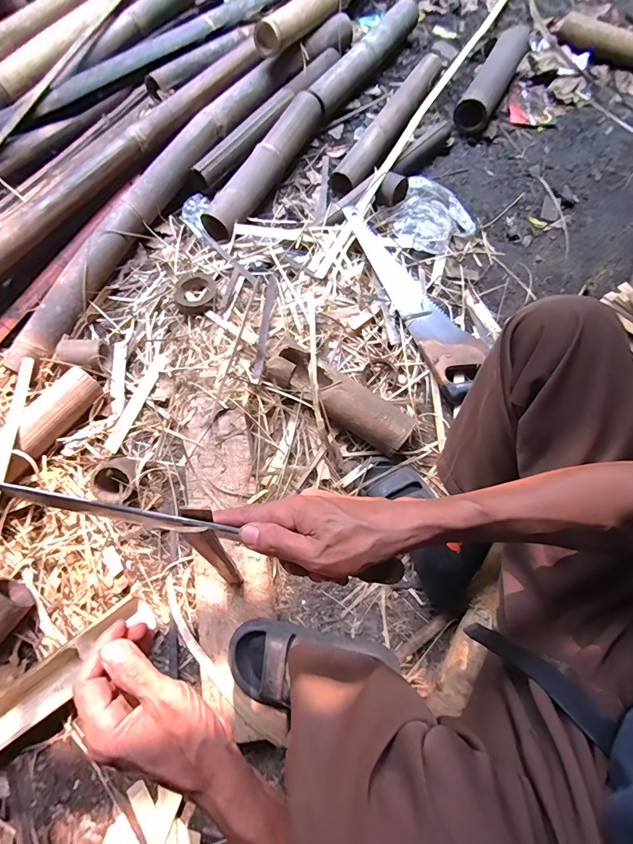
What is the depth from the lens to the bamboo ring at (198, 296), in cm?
86.0
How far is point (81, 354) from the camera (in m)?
0.794
